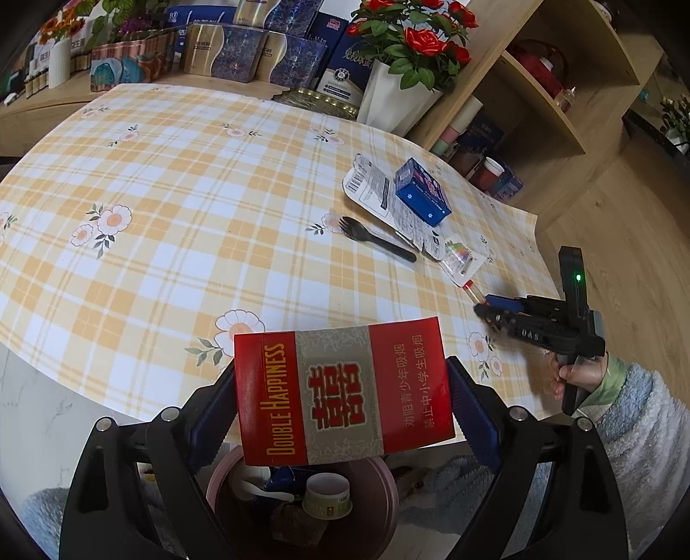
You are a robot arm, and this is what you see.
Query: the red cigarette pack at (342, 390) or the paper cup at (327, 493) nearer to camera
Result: The red cigarette pack
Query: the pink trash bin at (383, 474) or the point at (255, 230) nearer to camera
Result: The point at (255, 230)
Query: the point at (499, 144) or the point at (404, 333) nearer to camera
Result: The point at (404, 333)
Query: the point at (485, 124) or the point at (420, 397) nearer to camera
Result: The point at (420, 397)
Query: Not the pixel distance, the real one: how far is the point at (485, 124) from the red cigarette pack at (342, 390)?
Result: 0.977 meters
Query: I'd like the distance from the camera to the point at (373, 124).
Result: 0.539 meters
